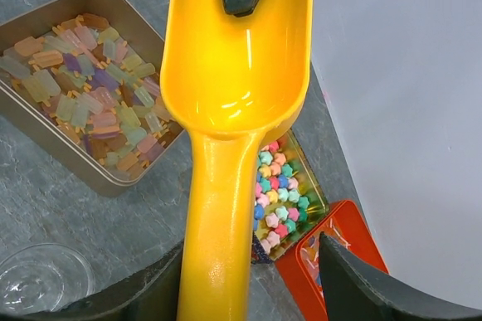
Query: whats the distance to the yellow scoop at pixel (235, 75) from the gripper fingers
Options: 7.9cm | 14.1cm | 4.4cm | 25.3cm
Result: 7.9cm
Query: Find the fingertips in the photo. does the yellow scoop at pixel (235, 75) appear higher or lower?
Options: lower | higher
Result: higher
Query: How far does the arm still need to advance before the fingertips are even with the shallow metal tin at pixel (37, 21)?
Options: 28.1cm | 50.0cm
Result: 28.1cm
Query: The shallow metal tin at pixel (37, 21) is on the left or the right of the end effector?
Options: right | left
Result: left
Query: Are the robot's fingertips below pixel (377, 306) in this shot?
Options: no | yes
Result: no
